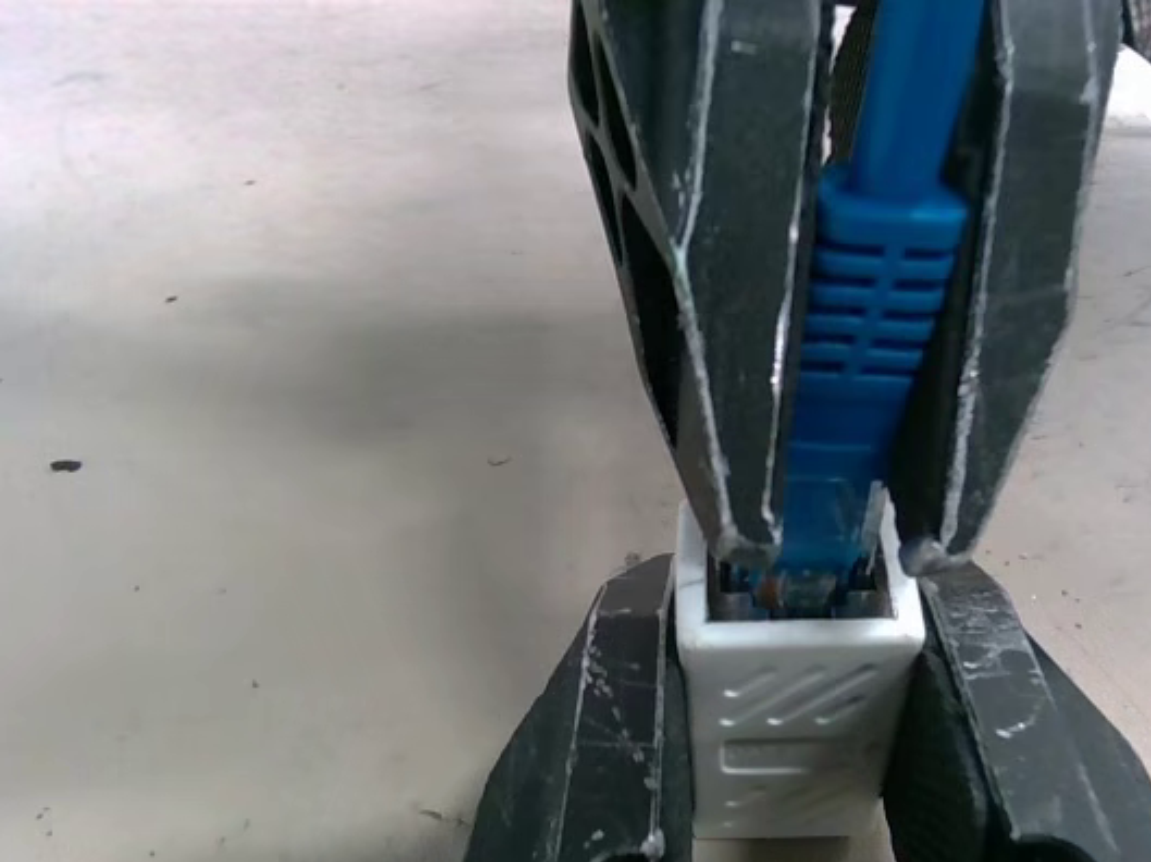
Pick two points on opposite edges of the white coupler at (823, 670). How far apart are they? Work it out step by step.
Real size ≈ 1.9 cm
Endpoints: (686, 674), (910, 669)
Size in the image = √((910 - 686)² + (674 - 669)²) = 224 px
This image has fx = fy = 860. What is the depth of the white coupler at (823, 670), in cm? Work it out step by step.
Depth = focal length × real size / size in the image = 860 × 1.9 / 224 = 7.3 cm
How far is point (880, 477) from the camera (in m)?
0.069
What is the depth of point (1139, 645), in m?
0.108
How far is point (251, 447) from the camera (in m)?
0.124
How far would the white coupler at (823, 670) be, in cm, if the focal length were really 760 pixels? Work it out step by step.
Depth = focal length × real size / size in the image = 760 × 1.9 / 224 = 6.4 cm
